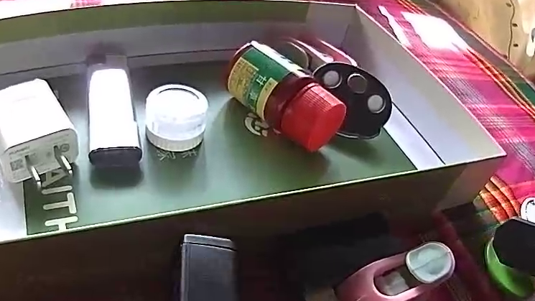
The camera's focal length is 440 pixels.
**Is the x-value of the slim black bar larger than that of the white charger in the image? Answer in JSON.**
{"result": "yes"}

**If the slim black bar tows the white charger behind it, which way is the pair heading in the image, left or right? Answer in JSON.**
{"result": "right"}

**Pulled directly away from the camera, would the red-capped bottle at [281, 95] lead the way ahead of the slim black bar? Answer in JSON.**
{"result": "yes"}

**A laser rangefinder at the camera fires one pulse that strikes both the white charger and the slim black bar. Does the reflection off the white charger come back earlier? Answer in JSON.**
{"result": "no"}

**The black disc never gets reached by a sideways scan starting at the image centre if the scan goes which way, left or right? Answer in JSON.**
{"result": "left"}

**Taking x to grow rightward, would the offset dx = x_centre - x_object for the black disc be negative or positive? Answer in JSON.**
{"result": "negative"}

